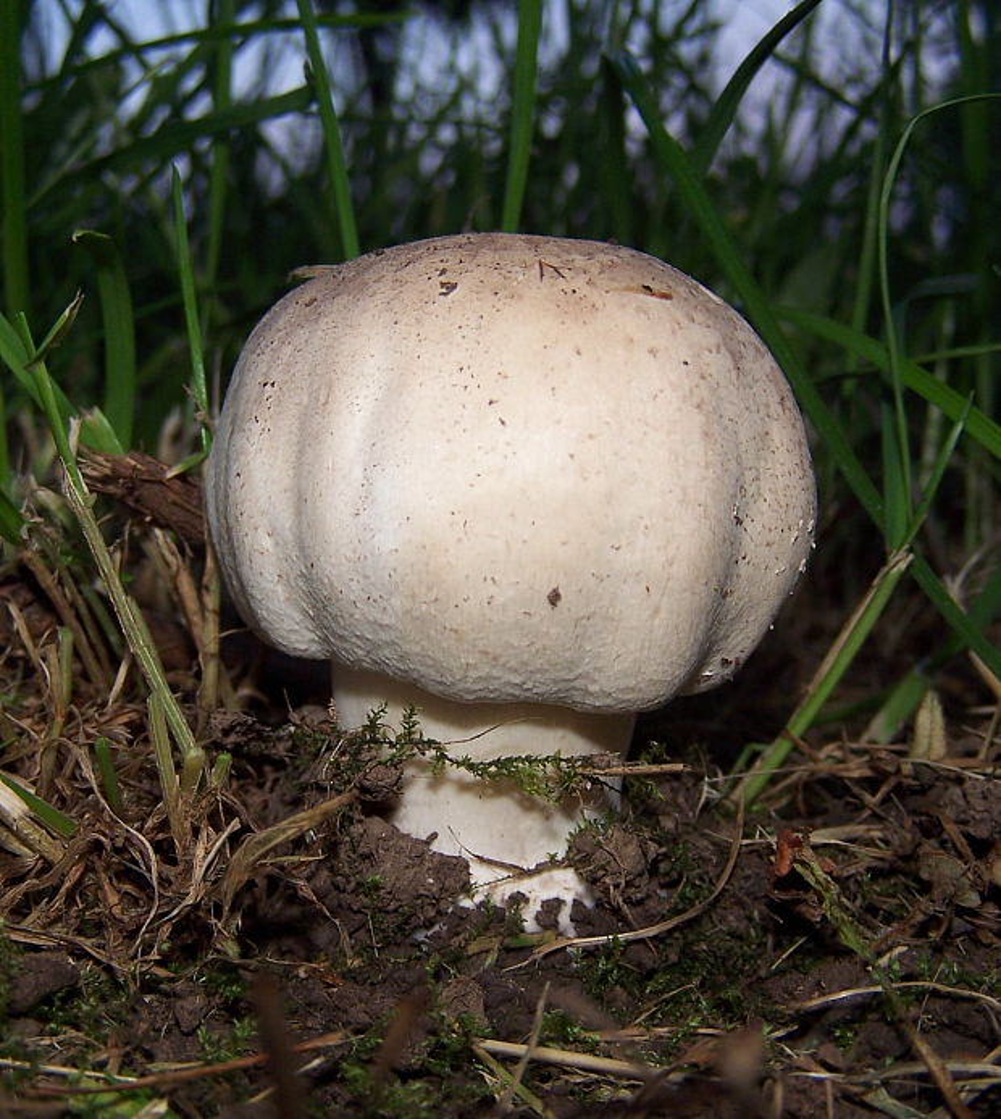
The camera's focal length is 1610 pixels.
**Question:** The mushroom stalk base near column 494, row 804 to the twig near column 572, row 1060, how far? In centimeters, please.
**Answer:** around 3.5 centimetres

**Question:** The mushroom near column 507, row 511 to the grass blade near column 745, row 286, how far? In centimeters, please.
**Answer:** around 6.4 centimetres

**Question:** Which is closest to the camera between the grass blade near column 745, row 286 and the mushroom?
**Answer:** the mushroom

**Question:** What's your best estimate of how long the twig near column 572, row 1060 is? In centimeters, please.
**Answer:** around 2.1 centimetres

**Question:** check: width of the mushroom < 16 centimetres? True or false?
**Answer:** true

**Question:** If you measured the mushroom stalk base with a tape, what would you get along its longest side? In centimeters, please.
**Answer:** around 4.1 centimetres

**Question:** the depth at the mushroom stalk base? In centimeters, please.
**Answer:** around 19.1 centimetres

